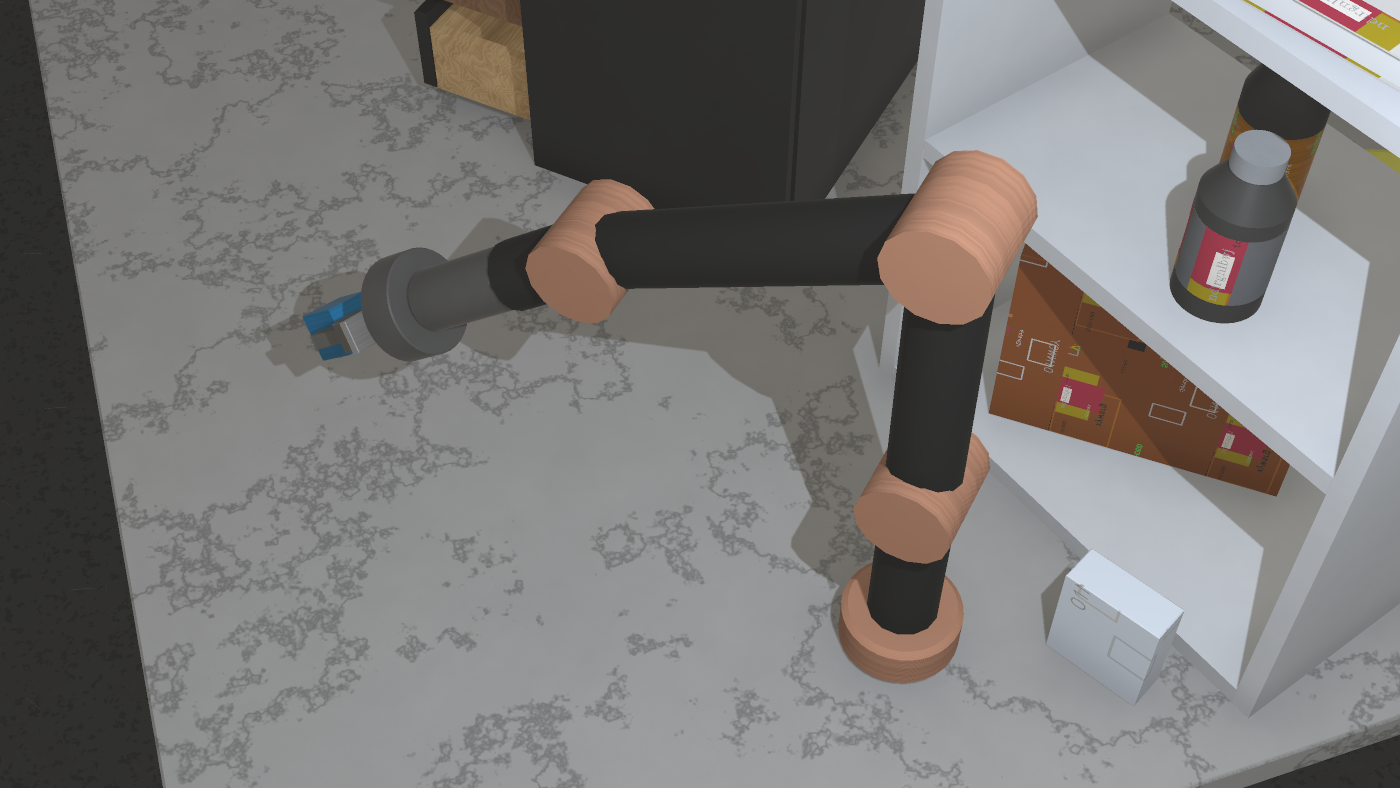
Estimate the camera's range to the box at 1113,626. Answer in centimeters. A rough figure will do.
roughly 109cm

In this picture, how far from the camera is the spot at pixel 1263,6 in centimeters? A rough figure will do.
roughly 86cm

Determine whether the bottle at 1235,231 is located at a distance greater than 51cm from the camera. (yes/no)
yes

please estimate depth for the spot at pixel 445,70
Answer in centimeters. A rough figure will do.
roughly 146cm

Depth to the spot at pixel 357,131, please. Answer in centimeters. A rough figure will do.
roughly 148cm

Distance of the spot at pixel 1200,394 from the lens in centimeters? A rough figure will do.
roughly 117cm

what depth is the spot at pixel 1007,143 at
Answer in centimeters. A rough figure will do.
roughly 112cm

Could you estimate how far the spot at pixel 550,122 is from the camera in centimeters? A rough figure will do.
roughly 140cm

